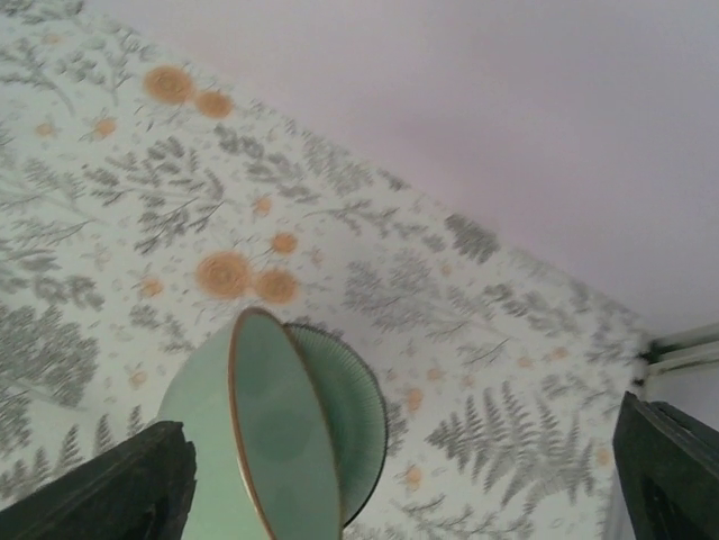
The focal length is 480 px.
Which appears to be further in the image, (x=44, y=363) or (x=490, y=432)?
(x=490, y=432)

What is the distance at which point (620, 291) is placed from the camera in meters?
0.453

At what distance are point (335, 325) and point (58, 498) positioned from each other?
328mm

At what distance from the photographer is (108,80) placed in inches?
16.44

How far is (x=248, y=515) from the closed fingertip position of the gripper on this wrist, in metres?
0.090

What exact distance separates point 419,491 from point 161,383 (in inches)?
8.06

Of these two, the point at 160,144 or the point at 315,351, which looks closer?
the point at 315,351

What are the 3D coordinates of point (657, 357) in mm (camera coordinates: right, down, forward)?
(310, 91, 478)

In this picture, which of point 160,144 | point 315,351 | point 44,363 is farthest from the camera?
point 160,144

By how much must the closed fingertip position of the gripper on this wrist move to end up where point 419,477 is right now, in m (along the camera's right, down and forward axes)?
(0.038, 0.124, 0.270)

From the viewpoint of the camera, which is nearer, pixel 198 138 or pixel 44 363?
pixel 44 363

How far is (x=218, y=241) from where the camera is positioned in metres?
0.392

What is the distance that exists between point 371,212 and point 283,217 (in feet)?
0.257

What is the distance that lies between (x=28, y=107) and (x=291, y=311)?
25.8cm

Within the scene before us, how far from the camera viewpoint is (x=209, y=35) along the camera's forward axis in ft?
1.339

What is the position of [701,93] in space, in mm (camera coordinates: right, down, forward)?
(195, -100, 260)

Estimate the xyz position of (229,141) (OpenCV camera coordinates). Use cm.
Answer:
(-11.1, -11.1, 42.6)

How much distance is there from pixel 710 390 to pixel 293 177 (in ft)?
1.398

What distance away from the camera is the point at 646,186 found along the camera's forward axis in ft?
1.091

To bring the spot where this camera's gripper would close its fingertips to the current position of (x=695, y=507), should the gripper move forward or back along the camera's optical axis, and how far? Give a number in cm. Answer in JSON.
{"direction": "back", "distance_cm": 2.6}

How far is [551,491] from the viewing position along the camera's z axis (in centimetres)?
38.6

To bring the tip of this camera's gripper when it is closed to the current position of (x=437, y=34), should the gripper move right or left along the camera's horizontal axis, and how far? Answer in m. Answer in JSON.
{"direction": "right", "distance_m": 0.042}

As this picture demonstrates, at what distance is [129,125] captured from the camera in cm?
40.7

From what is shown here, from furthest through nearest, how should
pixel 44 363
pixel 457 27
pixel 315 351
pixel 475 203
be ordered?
pixel 475 203
pixel 44 363
pixel 457 27
pixel 315 351

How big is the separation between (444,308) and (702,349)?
255 millimetres

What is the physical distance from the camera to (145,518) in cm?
8.2

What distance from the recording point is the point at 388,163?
44.7 centimetres
